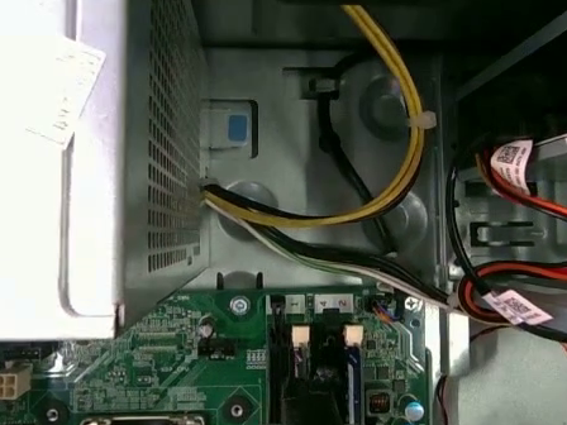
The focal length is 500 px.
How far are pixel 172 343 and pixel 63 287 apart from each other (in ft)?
0.48

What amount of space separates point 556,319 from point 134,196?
0.407 ft

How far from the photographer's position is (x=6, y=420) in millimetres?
202

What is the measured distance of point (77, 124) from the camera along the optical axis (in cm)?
7.0

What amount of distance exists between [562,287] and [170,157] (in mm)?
129

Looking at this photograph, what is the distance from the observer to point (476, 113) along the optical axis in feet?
0.66

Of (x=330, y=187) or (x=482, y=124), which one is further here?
(x=330, y=187)

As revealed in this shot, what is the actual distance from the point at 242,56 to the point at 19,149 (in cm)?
17.0

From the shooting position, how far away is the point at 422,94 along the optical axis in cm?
22.8

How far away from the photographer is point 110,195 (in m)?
0.07

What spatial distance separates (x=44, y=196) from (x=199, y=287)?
150 mm

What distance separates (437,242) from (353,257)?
0.140 ft

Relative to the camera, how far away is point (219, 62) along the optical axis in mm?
226

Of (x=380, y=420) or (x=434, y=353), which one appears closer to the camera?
(x=380, y=420)

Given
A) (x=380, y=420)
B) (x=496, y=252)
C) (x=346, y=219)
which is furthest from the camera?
(x=496, y=252)

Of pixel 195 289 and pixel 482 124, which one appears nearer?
pixel 482 124

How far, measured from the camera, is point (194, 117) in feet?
0.54

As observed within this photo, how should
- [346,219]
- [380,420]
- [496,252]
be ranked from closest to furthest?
[346,219]
[380,420]
[496,252]

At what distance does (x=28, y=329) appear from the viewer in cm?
6.9

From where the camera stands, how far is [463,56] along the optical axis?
0.744ft

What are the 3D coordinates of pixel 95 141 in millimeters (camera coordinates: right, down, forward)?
(-27, -10, 70)

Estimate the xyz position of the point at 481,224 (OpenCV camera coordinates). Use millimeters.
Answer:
(88, 5, 224)

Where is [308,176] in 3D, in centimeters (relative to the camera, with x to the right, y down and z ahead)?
(1.1, -1.6, 22.6)
